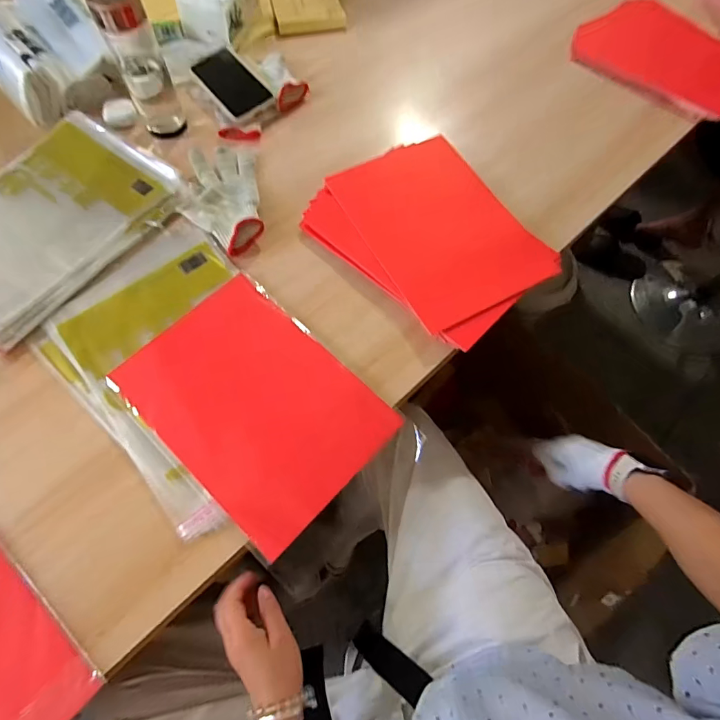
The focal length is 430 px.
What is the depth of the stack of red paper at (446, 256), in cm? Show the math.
Opposite edges: (325, 178), (483, 336)
True span parallel to the image plane ≈ 31.6 cm
Apparent span = √((483 − 325)² + (336 − 178)²) = 223 px
Depth = focal length × true span ÷ apparent span = 430 × 31.6 ÷ 223 = 60.9 cm
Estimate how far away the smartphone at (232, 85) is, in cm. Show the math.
Opposite edges: (208, 54), (258, 114)
True span parallel to the image plane ≈ 13.0 cm
Apparent span = √((258 − 208)² + (114 − 54)²) = 78 px
Depth = focal length × true span ÷ apparent span = 430 × 13.0 ÷ 78 = 71.7 cm
